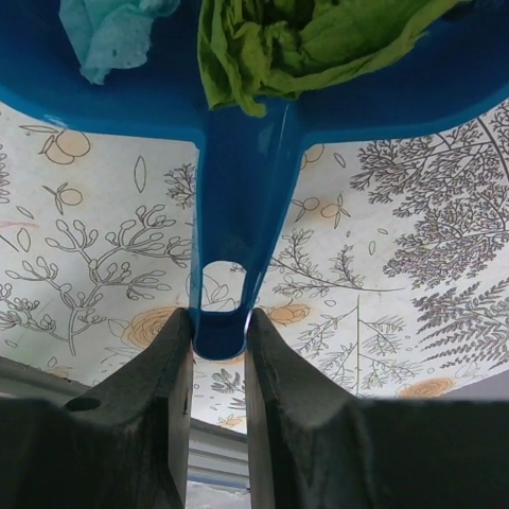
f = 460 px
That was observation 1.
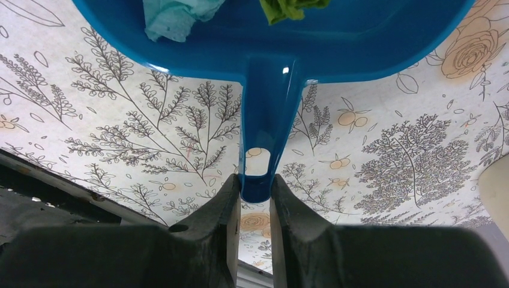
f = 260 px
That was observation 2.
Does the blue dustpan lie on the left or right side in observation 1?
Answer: Right.
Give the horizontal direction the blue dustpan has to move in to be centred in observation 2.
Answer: Left.
